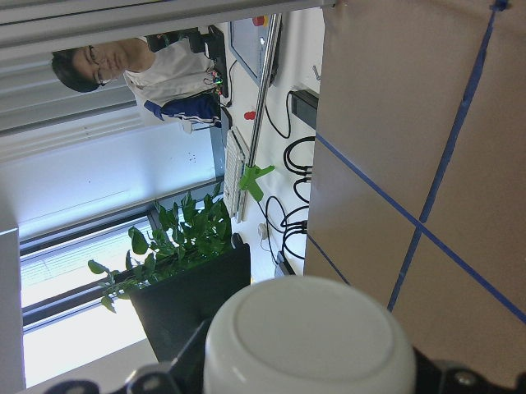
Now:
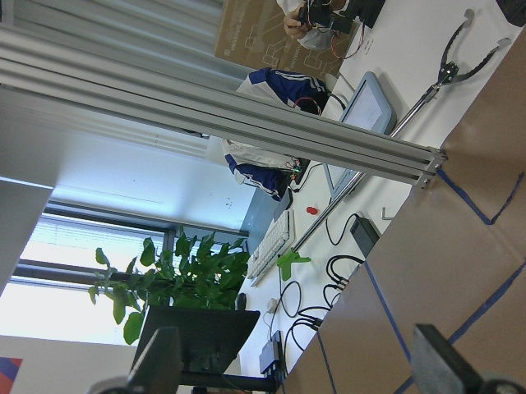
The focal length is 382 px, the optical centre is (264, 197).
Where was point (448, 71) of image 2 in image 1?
out of view
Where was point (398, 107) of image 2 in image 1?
out of view
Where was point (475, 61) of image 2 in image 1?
out of view
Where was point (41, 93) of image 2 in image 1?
out of view
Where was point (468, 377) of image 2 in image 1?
on the gripper
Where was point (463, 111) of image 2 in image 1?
out of view
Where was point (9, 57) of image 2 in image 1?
out of view
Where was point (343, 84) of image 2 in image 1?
out of view
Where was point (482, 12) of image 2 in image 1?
out of view
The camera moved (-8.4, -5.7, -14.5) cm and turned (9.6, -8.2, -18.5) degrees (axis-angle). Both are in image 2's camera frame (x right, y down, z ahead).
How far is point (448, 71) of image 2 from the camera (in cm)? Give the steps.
Match in image 1: out of view, so can't triangulate
Estimated depth ≈ 71.8 cm
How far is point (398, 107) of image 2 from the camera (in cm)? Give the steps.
Match in image 1: out of view, so can't triangulate
Estimated depth ≈ 92.0 cm
